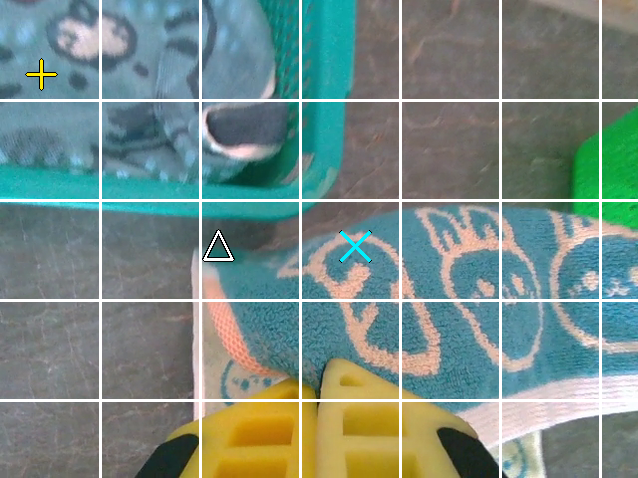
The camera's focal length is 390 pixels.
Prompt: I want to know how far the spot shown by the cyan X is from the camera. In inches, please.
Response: about 4.8 in

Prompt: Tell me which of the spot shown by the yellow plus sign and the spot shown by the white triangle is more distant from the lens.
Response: the spot shown by the white triangle

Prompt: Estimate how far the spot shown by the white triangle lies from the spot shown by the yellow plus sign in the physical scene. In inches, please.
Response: about 5.3 in

